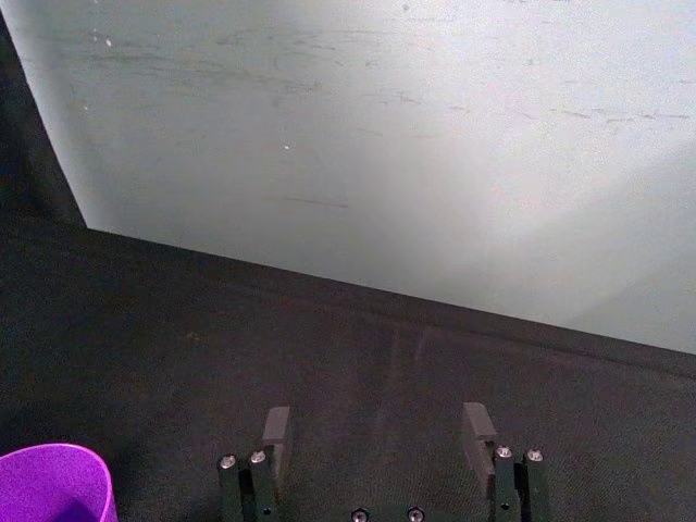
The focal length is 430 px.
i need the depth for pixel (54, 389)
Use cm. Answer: approximately 30.6 centimetres
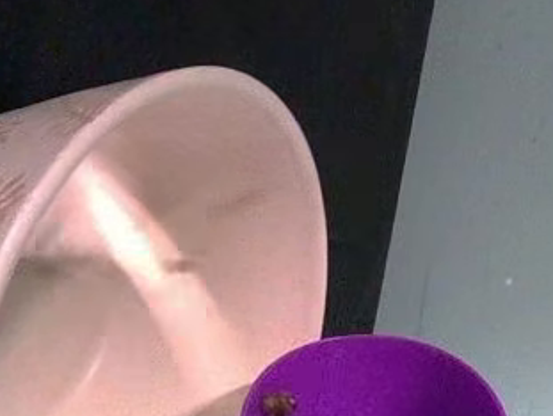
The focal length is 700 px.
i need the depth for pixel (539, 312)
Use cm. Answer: approximately 72.5 centimetres
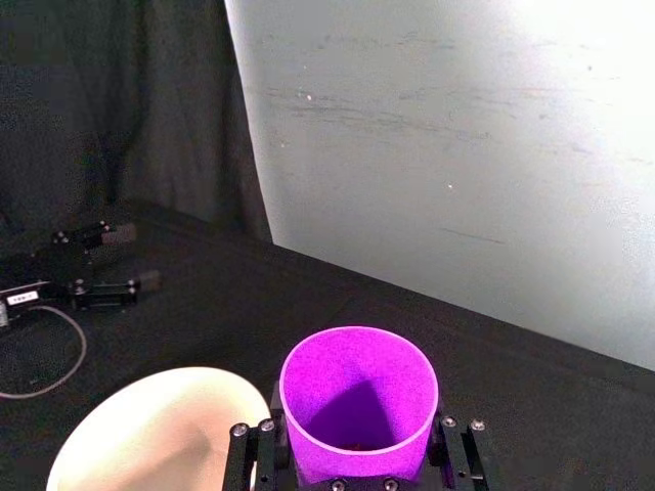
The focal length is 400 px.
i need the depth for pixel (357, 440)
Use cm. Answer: approximately 17.1 centimetres
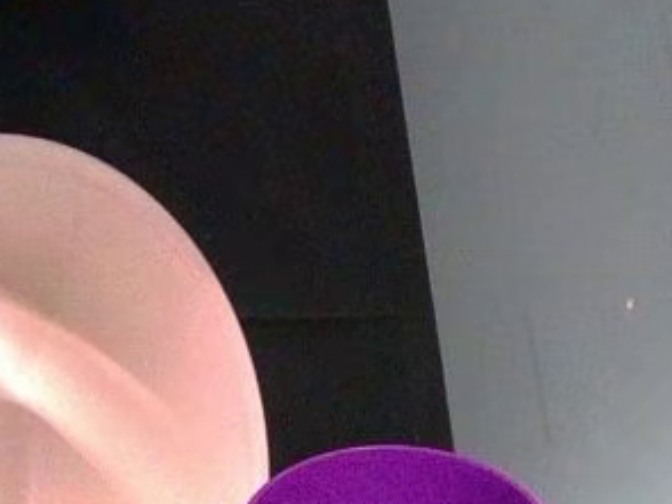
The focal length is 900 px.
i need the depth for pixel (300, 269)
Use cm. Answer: approximately 40.5 centimetres
